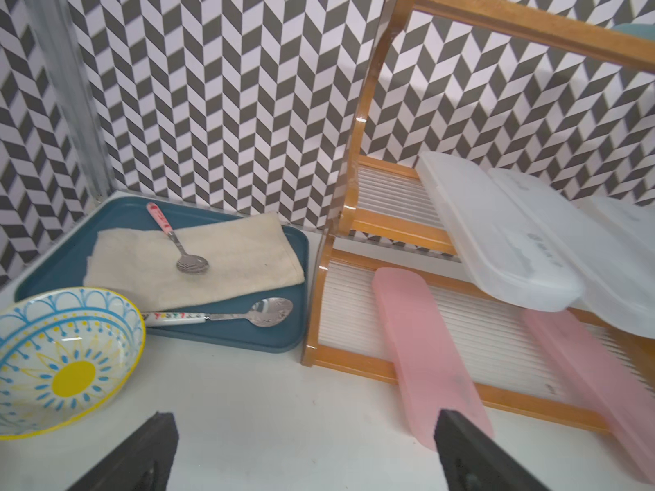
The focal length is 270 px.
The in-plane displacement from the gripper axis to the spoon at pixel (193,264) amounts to 126 millimetres left and 78 millimetres down.
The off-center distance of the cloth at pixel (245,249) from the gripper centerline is 63 millimetres left.
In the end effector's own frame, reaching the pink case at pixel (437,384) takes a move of 156 millimetres right, 156 millimetres down and 146 millimetres forward.
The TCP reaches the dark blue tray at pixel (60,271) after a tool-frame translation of 307 millimetres left, 89 millimetres down and 258 millimetres forward.
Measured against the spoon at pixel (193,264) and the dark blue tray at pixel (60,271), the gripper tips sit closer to the spoon.
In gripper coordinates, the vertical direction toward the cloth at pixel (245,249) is down.
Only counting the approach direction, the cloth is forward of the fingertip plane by 294 millimetres.
